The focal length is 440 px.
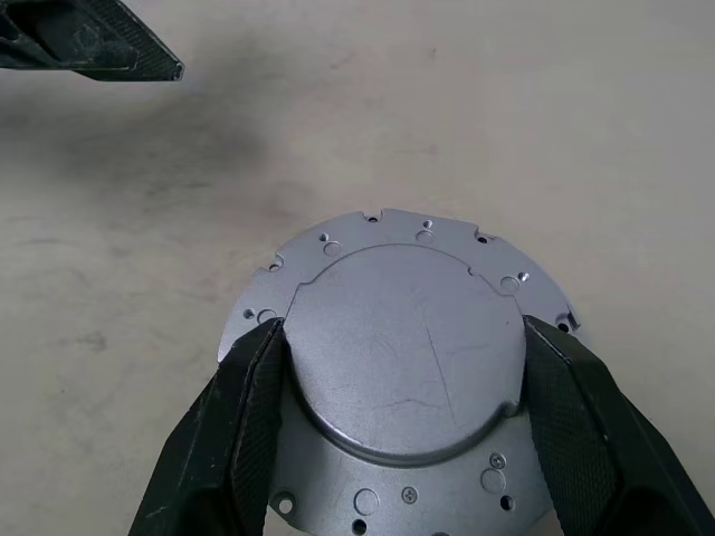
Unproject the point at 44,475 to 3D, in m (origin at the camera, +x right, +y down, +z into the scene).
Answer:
(-0.083, 0.056, 0.116)

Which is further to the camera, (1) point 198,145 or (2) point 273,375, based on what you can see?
(1) point 198,145

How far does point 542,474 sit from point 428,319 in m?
0.037

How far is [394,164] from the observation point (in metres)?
0.178

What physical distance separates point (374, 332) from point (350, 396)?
0.016 m

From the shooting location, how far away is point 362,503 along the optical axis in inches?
3.25

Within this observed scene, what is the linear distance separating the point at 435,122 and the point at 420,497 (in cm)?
15.4

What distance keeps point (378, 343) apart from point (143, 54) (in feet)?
0.322

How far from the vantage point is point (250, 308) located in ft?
0.348

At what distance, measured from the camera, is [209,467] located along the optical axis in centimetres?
6.3

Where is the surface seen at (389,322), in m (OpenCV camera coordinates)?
(0.008, 0.012, 0.099)

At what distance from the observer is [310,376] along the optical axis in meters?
0.092

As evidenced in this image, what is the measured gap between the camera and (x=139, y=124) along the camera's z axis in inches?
7.50

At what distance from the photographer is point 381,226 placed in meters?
0.116

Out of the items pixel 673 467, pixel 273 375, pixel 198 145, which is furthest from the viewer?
pixel 198 145

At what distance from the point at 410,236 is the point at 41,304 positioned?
0.124 meters

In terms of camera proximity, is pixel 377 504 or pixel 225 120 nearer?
pixel 377 504

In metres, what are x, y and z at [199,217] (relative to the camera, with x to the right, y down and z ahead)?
(-0.056, -0.018, 0.162)

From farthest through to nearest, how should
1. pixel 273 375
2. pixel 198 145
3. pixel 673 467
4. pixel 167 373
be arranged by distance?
pixel 198 145 > pixel 167 373 > pixel 273 375 > pixel 673 467

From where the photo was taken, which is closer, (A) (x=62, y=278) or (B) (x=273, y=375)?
(B) (x=273, y=375)

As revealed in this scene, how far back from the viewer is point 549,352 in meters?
0.084

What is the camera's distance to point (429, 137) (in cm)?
18.6

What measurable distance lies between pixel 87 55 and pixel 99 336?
82mm
